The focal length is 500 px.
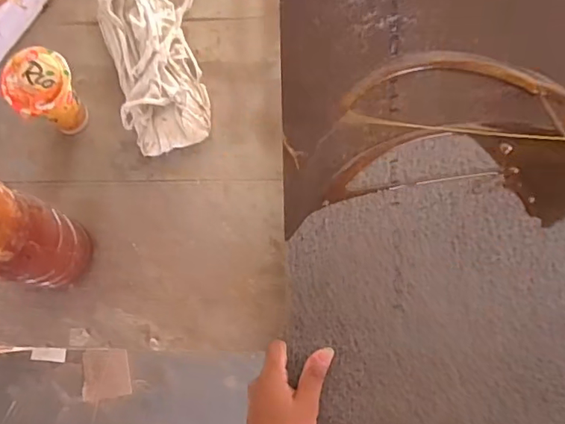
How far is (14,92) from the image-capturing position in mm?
515

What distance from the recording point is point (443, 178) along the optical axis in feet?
1.71

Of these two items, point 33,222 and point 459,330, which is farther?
point 459,330

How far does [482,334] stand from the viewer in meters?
0.49

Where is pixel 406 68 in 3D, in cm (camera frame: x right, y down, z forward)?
(12.5, -14.4, 53.4)

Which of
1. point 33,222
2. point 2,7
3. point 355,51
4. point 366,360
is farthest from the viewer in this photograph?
point 2,7

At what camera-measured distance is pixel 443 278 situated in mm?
502

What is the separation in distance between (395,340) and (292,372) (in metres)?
0.11

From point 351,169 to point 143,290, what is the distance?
27.0 centimetres

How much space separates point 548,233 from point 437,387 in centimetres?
18.8

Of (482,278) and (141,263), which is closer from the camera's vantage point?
(482,278)

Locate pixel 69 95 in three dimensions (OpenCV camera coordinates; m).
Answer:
(-0.231, -0.124, 0.541)

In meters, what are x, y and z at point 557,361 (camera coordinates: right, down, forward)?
(0.258, 0.143, 0.475)

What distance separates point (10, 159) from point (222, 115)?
0.27 metres

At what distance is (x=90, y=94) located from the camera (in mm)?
616

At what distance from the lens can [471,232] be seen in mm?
511

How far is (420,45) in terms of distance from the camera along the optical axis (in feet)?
1.76

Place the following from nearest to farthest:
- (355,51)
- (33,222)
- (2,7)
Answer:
(33,222) < (355,51) < (2,7)

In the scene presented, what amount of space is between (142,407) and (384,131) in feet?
3.67

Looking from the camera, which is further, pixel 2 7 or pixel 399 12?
pixel 2 7

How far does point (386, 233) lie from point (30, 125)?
0.44 meters

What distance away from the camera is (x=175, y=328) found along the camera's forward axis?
56.0 cm

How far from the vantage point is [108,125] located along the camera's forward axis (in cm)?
62.3
